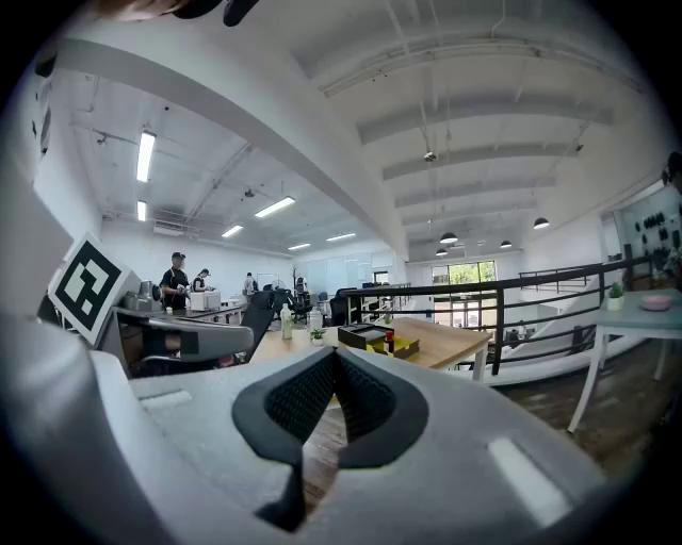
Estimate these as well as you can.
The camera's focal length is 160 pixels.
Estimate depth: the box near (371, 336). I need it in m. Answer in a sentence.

The camera sees the box near (371, 336) at a depth of 0.753 m.

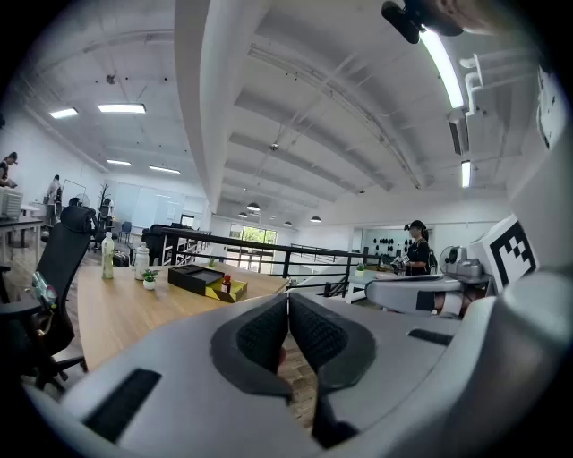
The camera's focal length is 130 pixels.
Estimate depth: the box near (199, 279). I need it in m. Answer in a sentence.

The camera sees the box near (199, 279) at a depth of 0.556 m.

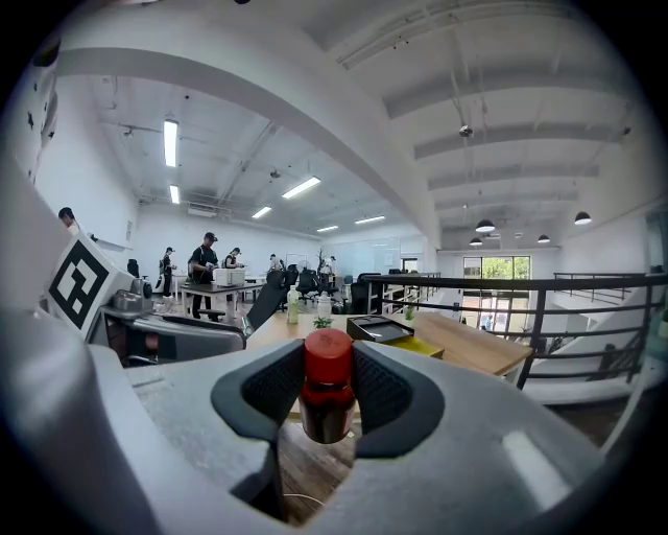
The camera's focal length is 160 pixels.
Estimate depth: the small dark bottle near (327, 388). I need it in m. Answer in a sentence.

The camera sees the small dark bottle near (327, 388) at a depth of 0.085 m.

